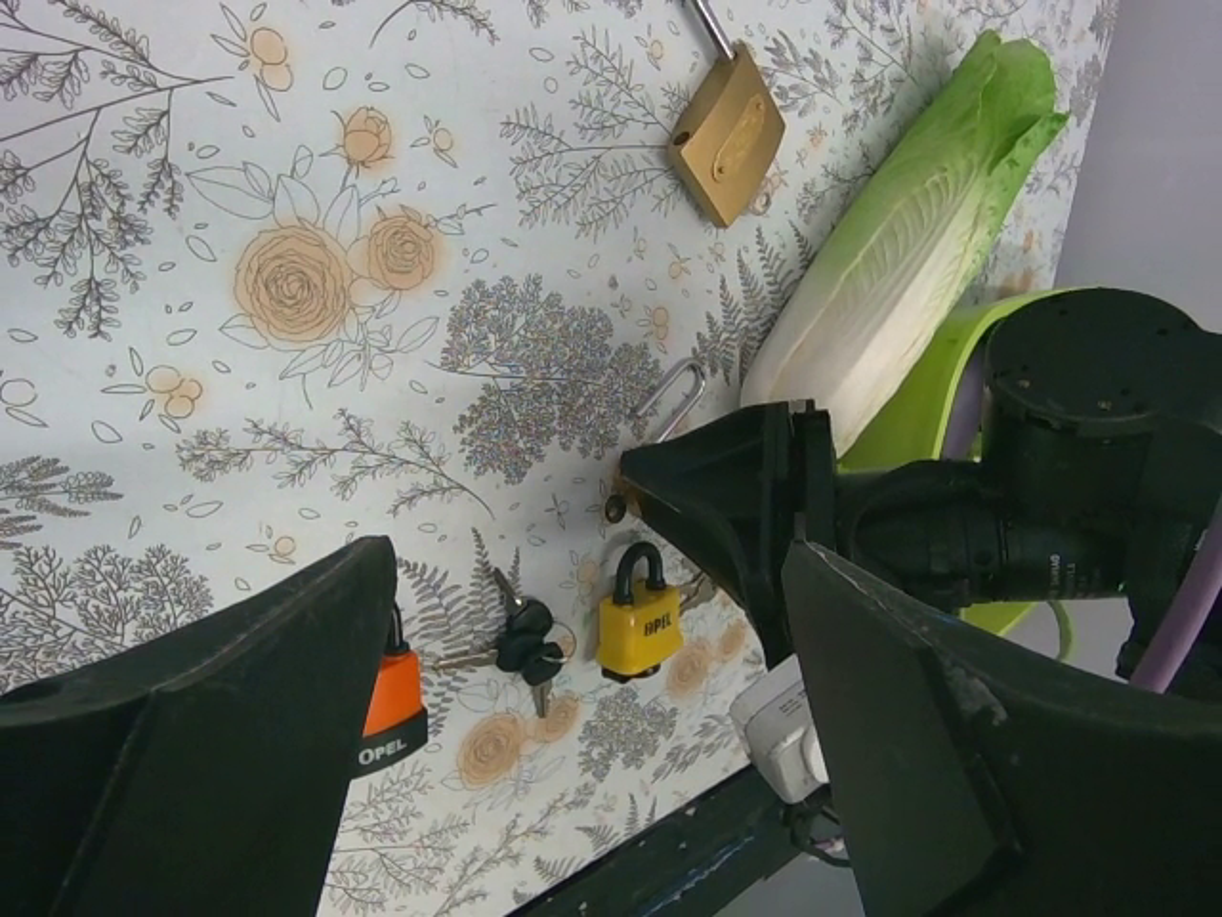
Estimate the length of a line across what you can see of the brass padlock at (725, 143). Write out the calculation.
Actual size ≈ 7.9 cm
Edge pixels: (712, 221), (742, 44)
Apparent size = √((742 − 712)² + (221 − 44)²) = 180 px
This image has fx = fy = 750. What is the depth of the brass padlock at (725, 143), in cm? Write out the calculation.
Depth = focal length × actual size / apparent size = 750 × 7.9 / 180 = 32.9 cm
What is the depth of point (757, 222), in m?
0.400
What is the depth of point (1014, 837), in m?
0.069
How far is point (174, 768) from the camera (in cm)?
7.3
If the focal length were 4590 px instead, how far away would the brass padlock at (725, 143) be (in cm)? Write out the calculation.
Depth = focal length × actual size / apparent size = 4590 × 7.9 / 180 = 201.4 cm
